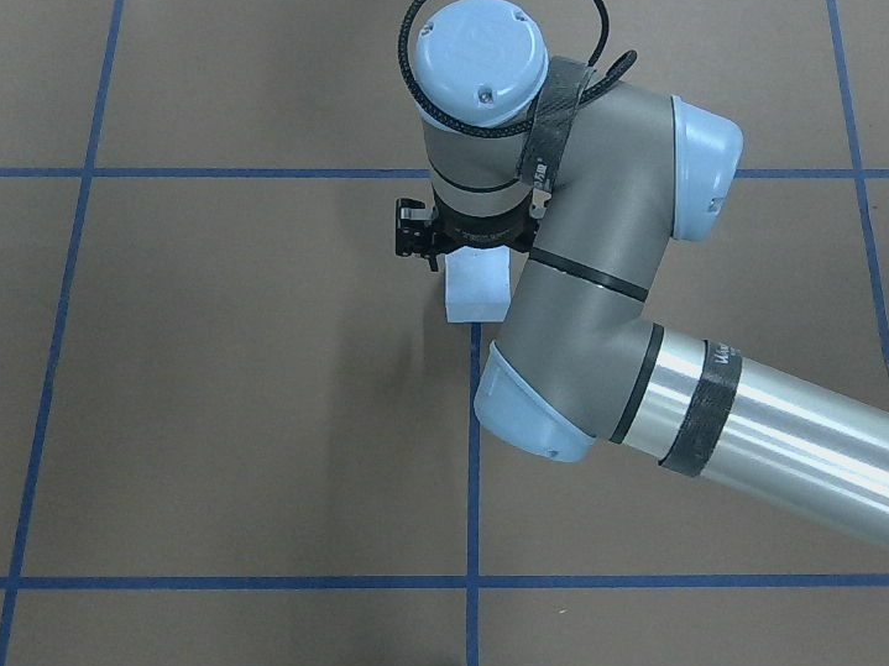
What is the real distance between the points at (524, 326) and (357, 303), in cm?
38.5
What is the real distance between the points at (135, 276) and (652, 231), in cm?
57.8
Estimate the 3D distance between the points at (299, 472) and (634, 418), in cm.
41.2
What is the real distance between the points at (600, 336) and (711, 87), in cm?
54.2
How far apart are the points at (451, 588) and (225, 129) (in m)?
0.52
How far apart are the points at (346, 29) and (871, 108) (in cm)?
58.0
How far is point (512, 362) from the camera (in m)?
0.49
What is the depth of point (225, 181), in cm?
89.4
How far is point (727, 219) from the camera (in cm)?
88.5
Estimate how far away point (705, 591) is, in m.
0.76
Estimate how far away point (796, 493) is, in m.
0.48
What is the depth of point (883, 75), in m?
0.94
